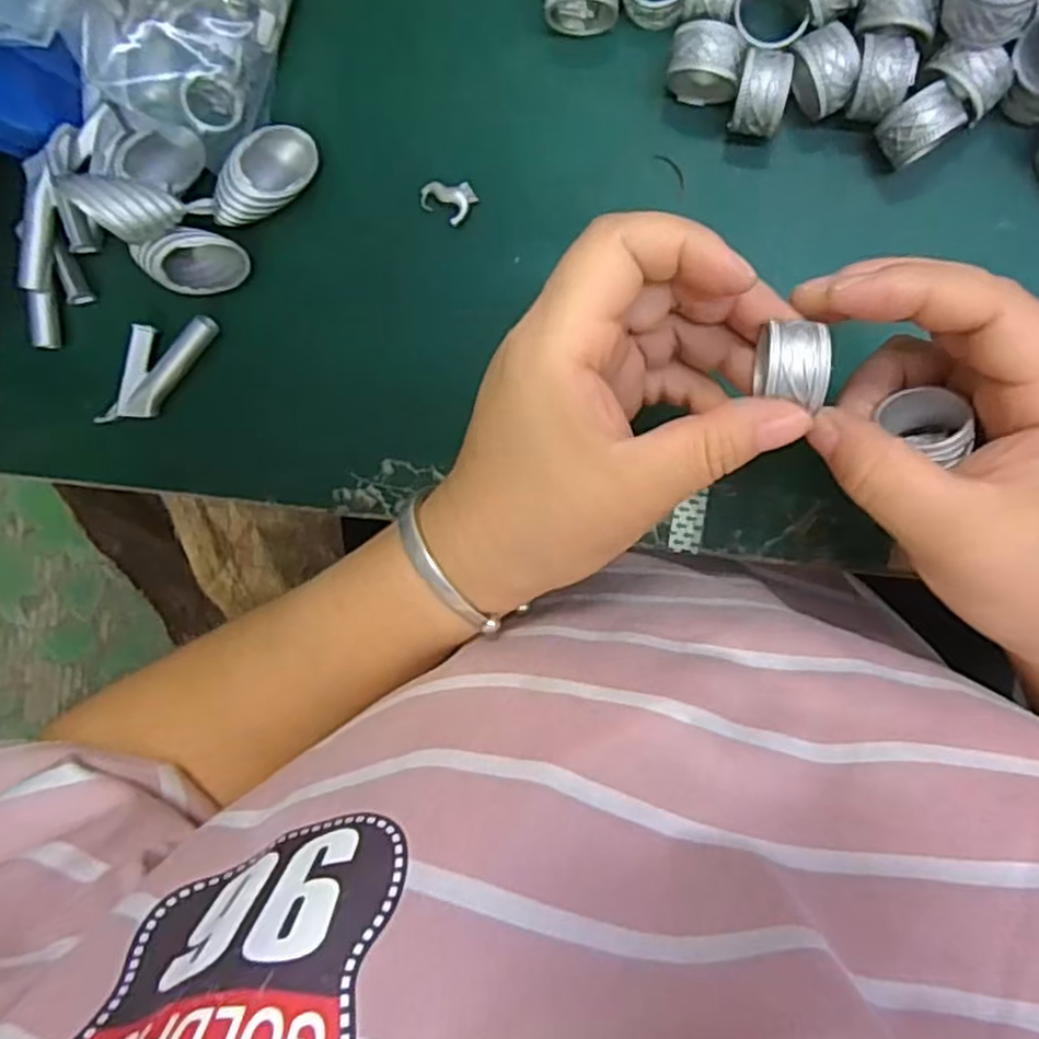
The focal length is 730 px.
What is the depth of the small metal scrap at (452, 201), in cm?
29.2
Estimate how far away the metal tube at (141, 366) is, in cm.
30.8
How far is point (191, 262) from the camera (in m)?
0.283
